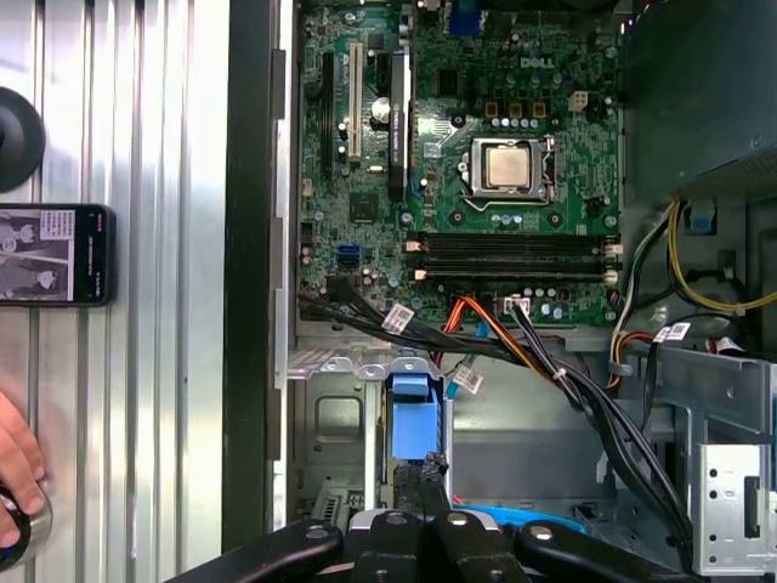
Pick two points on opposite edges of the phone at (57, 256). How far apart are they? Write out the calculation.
Real size ≈ 7.7 cm
Edges: (57, 204), (57, 305)
Size in pixels = 305 - 204 = 101 px
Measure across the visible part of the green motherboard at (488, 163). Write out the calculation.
Real size ≈ 24.3 cm
Edges: (302, 159), (618, 166)
Size in pixels = sqrt((618 - 302)^2 + (166 - 159)^2) = 316 px
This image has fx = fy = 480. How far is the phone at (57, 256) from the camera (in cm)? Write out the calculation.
Depth = focal length * real size / size in pixels = 480 * 7.7 / 101 = 36.6 cm
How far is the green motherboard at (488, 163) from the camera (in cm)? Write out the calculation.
Depth = focal length * real size / size in pixels = 480 * 24.3 / 316 = 36.9 cm
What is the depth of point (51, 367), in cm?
37.7
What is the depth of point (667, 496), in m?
0.259
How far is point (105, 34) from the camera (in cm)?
38.1
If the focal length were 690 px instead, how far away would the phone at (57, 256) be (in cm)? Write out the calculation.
Depth = focal length * real size / size in pixels = 690 * 7.7 / 101 = 52.6 cm
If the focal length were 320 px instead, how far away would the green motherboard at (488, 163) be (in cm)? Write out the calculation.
Depth = focal length * real size / size in pixels = 320 * 24.3 / 316 = 24.6 cm
